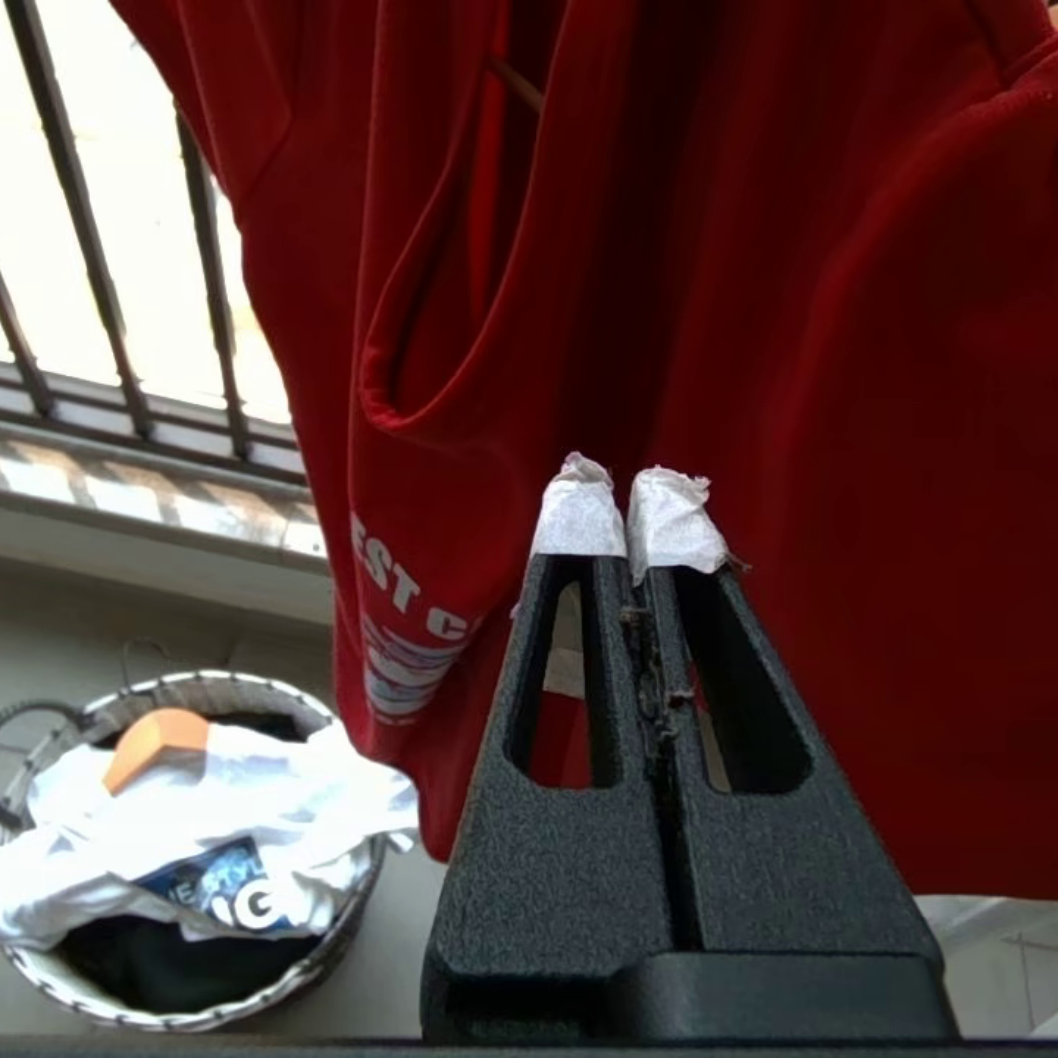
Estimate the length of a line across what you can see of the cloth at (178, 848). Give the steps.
Real size ≈ 17.0 cm
Edges: (174, 759), (182, 934)
Size in the image = √((182 - 174)² + (934 - 759)²) = 175 px
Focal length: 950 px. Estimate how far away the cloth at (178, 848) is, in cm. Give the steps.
Distance = focal length × real size / size in the image = 950 × 17.0 / 175 = 92.3 cm
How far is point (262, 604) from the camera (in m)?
1.305
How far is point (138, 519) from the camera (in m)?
1.173
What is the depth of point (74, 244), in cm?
101.9
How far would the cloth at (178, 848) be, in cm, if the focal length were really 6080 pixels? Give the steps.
Distance = focal length × real size / size in the image = 6080 × 17.0 / 175 = 590.6 cm
